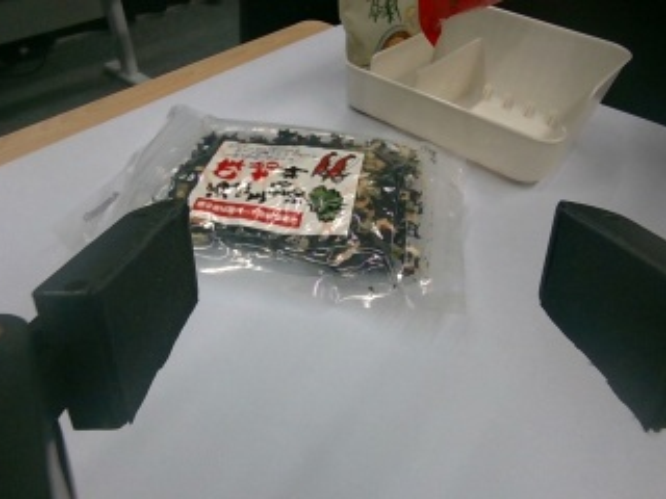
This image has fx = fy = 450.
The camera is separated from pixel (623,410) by 257 mm.
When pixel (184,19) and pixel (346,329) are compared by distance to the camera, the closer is pixel (346,329).
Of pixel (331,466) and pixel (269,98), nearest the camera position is pixel (331,466).
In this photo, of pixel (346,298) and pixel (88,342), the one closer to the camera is pixel (88,342).
